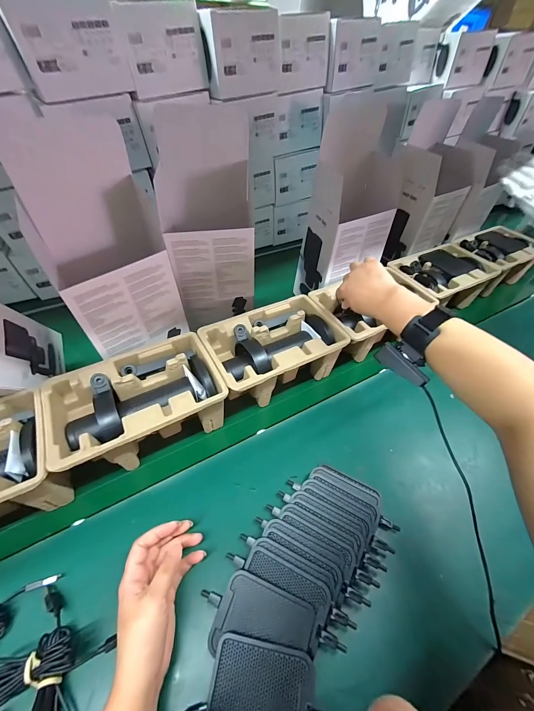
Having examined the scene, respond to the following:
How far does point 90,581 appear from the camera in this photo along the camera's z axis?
338 mm

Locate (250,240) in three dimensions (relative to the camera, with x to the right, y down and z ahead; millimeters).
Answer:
(-29, -201, 494)

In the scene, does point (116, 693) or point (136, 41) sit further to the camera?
point (136, 41)

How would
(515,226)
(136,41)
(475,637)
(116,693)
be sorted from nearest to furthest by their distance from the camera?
(116,693)
(475,637)
(136,41)
(515,226)

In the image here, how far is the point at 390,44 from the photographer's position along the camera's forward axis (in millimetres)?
711

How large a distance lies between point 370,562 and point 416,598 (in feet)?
0.281

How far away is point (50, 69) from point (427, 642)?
932 mm

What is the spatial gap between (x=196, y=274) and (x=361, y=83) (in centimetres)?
68.2

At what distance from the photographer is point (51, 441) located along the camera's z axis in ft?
1.120

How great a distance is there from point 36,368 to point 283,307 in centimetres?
41.2

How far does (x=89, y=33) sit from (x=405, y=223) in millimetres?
677

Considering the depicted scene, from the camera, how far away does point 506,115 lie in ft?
3.272

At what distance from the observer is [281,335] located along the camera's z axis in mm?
530

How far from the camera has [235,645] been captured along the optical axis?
0.295 m

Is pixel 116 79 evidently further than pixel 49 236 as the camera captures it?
Yes

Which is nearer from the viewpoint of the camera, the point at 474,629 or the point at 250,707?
the point at 250,707

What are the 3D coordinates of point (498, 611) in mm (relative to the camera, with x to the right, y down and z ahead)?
(282, 312, 343)

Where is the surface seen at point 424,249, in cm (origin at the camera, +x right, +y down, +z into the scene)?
(40.1, -27.1, 71.9)

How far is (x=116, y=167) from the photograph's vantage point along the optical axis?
0.409m

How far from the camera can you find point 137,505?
15.30 inches

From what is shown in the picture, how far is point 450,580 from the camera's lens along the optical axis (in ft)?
1.158

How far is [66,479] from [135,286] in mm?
293

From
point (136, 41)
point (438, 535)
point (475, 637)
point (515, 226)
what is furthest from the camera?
point (515, 226)
